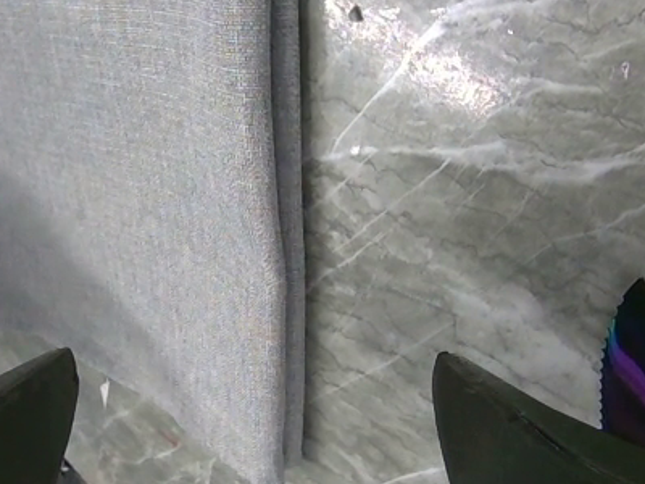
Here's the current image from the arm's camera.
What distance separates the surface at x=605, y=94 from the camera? About 14 centimetres
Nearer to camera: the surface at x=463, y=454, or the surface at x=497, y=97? The surface at x=463, y=454
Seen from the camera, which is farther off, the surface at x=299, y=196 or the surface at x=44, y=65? The surface at x=44, y=65
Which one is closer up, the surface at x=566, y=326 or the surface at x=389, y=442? The surface at x=566, y=326
